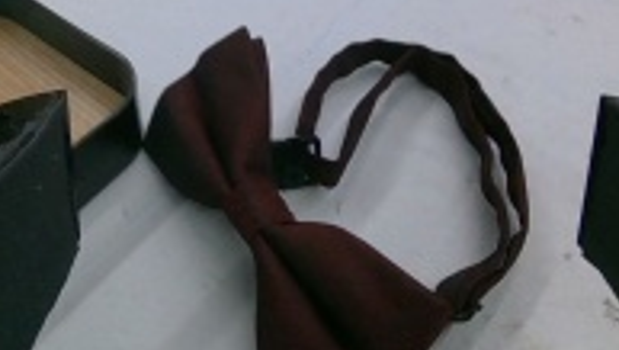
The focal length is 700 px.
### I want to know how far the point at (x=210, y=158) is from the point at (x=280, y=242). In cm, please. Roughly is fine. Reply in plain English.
Straight-line distance, the point at (x=210, y=158) to the point at (x=280, y=242): 4 cm.

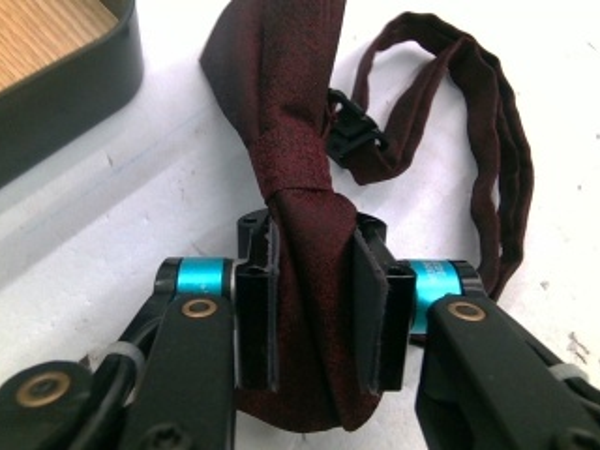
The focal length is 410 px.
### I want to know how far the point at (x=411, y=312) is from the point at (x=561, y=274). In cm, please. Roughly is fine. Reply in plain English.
Straight-line distance, the point at (x=411, y=312) to the point at (x=561, y=274): 10 cm.

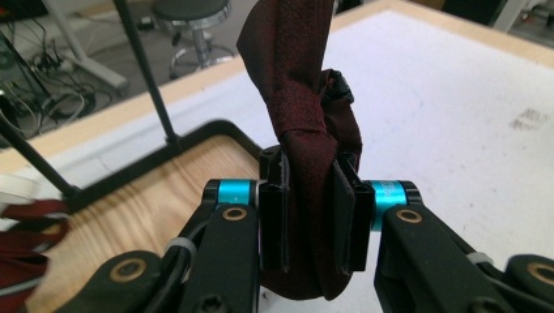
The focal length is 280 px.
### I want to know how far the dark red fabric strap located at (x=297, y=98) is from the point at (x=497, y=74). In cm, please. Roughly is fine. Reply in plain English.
Straight-line distance, the dark red fabric strap located at (x=297, y=98) to the point at (x=497, y=74): 43 cm.

